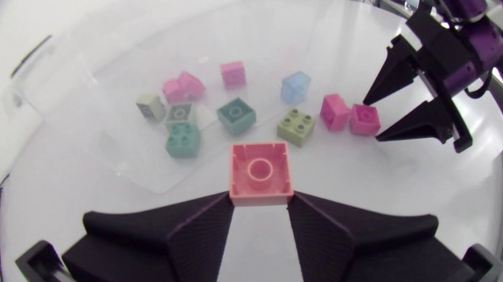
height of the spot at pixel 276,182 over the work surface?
78 mm.
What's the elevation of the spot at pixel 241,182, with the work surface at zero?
79 mm.
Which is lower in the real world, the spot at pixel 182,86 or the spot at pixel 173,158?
The spot at pixel 173,158.
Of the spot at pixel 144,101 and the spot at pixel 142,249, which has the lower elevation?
The spot at pixel 144,101.
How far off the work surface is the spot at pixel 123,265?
133 mm.
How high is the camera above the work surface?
178 mm.
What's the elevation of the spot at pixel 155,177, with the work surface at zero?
0 mm.
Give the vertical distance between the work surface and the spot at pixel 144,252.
136 mm.
